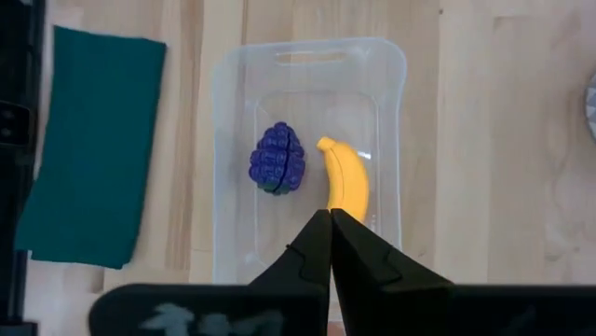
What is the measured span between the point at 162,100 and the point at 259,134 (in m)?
0.11

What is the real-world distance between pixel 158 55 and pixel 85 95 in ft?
0.28

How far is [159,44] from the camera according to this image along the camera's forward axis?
11.97 inches

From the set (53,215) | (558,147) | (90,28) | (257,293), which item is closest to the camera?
(257,293)

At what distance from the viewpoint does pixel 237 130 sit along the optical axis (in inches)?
11.81

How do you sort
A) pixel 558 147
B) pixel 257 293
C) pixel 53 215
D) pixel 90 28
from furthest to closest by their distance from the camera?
1. pixel 90 28
2. pixel 53 215
3. pixel 558 147
4. pixel 257 293

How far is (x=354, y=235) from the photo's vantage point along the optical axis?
0.08 meters

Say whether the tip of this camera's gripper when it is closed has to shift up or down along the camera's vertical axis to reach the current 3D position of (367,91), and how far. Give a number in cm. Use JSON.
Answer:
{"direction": "up", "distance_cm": 9.2}

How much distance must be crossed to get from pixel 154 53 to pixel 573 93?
0.40 m

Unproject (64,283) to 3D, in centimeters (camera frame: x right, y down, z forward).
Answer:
(-24.9, 12.0, 31.7)

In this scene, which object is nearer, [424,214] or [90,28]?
[424,214]

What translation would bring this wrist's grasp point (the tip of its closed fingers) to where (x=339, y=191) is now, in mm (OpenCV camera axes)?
(22, 0, 142)

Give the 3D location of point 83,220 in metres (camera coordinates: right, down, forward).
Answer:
(-0.216, 0.051, 0.299)

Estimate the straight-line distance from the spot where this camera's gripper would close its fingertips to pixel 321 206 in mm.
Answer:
180

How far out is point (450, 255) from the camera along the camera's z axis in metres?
0.27

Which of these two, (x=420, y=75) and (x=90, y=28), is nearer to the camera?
(x=420, y=75)

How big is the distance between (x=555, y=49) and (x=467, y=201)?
157 millimetres

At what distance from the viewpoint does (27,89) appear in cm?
32.0

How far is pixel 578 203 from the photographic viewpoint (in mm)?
262

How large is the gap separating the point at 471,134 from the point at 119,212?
1.138ft

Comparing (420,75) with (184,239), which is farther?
(184,239)

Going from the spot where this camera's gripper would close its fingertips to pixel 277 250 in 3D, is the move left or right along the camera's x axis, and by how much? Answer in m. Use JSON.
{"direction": "left", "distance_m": 0.032}

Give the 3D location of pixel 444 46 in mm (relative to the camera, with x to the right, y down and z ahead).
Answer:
(135, -115, 280)

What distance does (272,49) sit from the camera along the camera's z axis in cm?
29.9

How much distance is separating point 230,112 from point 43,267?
0.861 ft

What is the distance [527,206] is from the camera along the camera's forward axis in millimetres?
267

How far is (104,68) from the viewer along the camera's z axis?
0.30m
